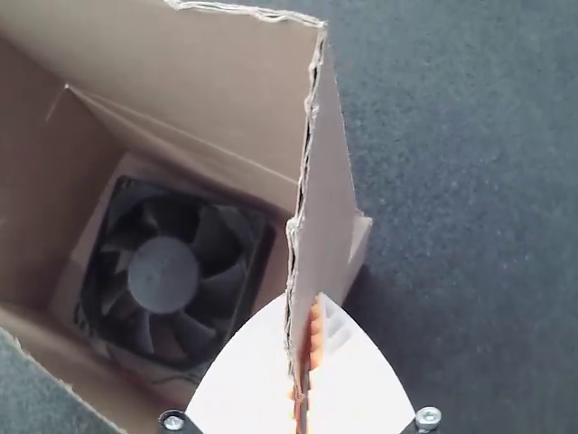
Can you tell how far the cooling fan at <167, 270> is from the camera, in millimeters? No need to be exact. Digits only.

250

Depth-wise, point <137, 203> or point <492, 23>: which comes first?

point <137, 203>

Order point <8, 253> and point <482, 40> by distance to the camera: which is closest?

point <8, 253>

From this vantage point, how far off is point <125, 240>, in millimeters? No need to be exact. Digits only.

261

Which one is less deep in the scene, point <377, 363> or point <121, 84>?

point <377, 363>

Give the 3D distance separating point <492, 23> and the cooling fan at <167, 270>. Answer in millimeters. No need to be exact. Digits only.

278

